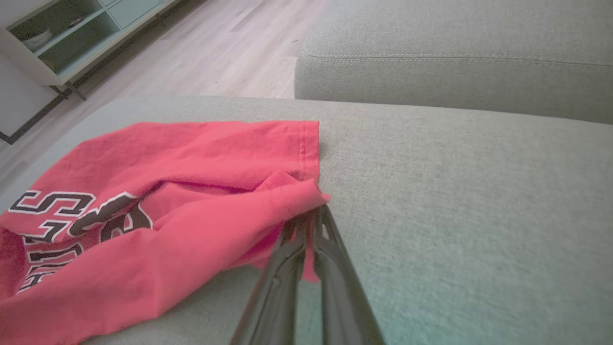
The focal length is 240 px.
[request] Pick the farther one: point (116, 122) or point (174, 64).
[reply] point (174, 64)
[request] Pick the farther one: point (166, 108) or point (155, 64).
[reply] point (155, 64)
[request] Please report the distance between the lens and point (513, 81). (Unit: inches) Roughly is fine. Number only.
[reply] 12
[request] Depth-wise, point (466, 63) or point (197, 188): which comes first?
[reply] point (197, 188)
[request] Estimate how far point (513, 81) lies from point (166, 108) in the physical scene. (Unit: inches) Roughly is fine. Number only.
[reply] 19
